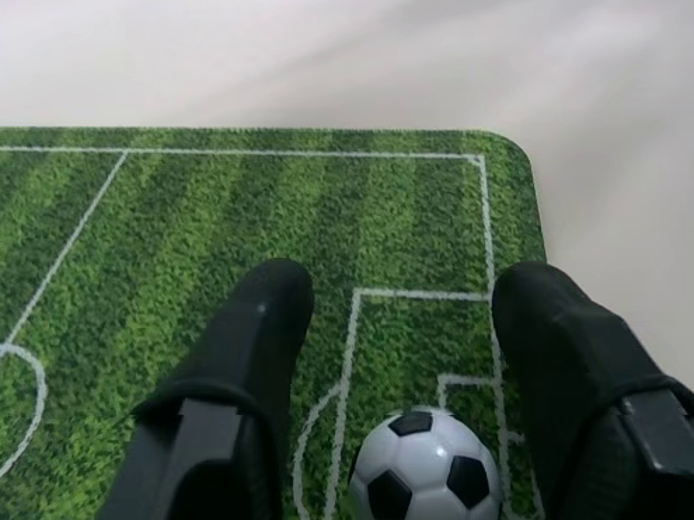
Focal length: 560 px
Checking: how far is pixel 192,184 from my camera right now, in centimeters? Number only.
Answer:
16.0
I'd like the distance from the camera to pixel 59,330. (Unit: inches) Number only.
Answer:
5.0
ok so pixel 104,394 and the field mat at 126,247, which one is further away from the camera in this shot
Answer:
field mat at 126,247
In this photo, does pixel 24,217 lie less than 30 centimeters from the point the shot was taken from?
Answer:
Yes.
